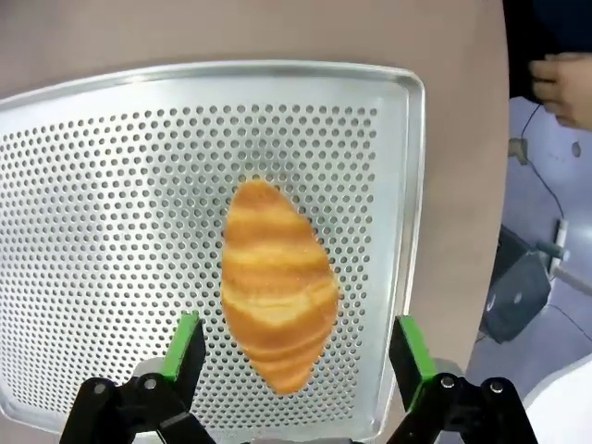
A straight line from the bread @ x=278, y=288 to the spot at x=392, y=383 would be 6.0 inches long.
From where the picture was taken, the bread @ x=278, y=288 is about 6.7 inches away.
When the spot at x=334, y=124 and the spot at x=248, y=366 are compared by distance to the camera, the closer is the spot at x=334, y=124.
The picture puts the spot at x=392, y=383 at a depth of 9.8 inches.
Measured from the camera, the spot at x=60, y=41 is 6.3 inches away.
